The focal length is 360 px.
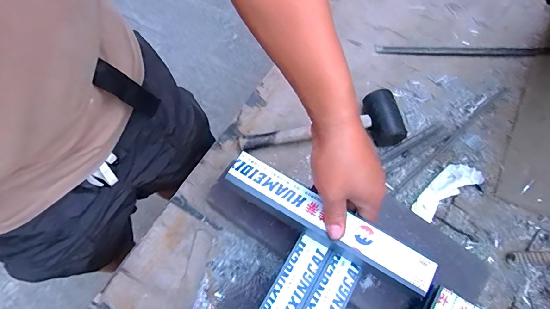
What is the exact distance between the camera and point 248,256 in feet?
1.987

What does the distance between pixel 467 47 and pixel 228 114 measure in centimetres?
97.8

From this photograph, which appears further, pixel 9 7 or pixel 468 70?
pixel 468 70

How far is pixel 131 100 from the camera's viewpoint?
485 mm

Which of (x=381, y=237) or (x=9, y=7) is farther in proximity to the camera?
(x=381, y=237)

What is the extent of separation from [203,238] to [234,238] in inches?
2.14

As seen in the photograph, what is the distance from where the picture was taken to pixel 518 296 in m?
0.579

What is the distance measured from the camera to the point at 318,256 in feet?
1.477

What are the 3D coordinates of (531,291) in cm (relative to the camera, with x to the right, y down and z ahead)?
(42.0, 22.5, 58.1)

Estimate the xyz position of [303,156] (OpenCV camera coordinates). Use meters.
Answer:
(0.055, 0.003, 0.674)

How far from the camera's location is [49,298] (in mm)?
1198

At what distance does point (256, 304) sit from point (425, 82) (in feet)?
1.785

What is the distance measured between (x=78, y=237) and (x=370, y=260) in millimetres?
511

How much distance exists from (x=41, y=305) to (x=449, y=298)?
129.1cm

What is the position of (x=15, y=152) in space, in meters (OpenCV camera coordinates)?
(-0.241, -0.002, 0.331)

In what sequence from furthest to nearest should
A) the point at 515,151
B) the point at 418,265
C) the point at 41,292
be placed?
the point at 41,292
the point at 515,151
the point at 418,265

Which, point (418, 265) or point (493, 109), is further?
point (493, 109)

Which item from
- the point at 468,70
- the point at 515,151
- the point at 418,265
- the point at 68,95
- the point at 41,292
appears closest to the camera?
the point at 68,95

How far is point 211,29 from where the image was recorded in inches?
67.04

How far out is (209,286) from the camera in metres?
0.582

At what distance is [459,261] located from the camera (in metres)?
0.534

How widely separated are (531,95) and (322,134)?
0.580 metres

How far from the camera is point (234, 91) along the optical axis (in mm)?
1544
